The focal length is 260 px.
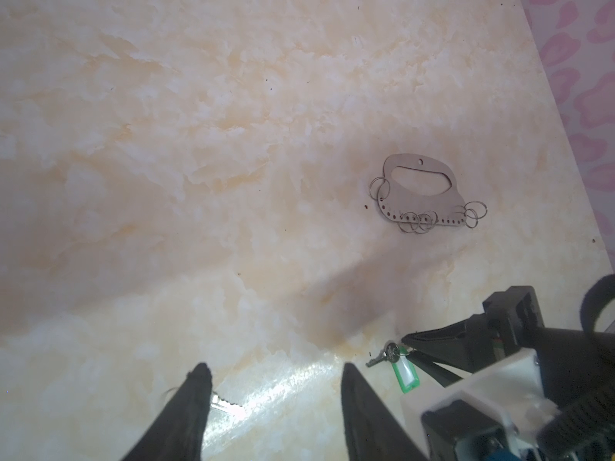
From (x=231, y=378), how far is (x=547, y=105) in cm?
68.8

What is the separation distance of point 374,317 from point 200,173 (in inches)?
8.48

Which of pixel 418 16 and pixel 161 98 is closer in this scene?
pixel 161 98

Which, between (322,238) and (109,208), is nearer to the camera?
(109,208)

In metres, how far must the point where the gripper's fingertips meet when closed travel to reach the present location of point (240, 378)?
0.13

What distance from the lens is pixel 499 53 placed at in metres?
0.49

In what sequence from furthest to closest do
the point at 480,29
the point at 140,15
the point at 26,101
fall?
the point at 480,29 > the point at 140,15 > the point at 26,101

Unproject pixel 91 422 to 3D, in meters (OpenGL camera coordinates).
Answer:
(-0.144, -0.119, -0.153)

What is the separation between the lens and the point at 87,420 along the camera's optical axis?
0.15 meters

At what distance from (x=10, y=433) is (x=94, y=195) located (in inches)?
5.80

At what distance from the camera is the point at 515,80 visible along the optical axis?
1.653 feet

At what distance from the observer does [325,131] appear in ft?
0.94

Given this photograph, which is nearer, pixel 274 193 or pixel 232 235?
pixel 232 235

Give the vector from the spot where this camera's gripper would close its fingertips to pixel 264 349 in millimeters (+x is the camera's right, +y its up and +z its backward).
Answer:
(-24, -44, -124)

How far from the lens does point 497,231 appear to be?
40.5 cm

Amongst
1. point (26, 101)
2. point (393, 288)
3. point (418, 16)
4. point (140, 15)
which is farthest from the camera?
point (418, 16)

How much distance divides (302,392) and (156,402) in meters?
0.12

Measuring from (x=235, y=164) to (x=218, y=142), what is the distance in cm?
2.4

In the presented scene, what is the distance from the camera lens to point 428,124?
0.37m

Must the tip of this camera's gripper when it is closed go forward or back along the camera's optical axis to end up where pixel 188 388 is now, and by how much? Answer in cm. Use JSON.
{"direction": "back", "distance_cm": 1.8}

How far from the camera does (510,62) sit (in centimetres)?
50.5

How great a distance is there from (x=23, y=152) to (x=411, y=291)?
36.7cm

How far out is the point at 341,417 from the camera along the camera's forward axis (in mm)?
244

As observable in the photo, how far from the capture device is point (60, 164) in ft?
0.54

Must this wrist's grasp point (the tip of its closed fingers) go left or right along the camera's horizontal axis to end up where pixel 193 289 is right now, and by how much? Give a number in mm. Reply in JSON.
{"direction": "left", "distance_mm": 78}

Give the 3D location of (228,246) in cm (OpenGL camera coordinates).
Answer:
(-6.9, -1.3, -21.5)

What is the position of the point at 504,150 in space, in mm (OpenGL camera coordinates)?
(303, 117, -449)
